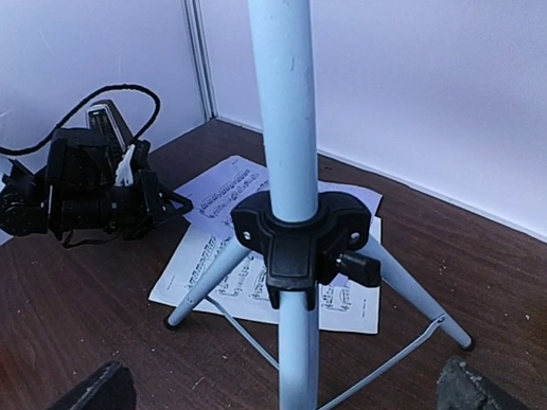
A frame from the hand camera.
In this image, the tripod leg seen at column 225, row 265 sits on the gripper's left.
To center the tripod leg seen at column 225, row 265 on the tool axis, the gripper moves 3 cm to the left and 4 cm down.
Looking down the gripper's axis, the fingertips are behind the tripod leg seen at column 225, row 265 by 12 cm.
